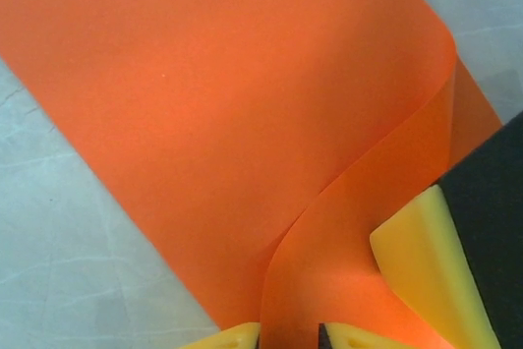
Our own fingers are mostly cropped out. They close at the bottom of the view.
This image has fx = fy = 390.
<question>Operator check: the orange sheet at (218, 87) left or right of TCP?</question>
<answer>Left</answer>
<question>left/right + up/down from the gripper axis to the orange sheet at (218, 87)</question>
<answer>18 mm left and 55 mm up</answer>
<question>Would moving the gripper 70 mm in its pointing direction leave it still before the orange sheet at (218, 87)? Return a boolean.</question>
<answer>False</answer>
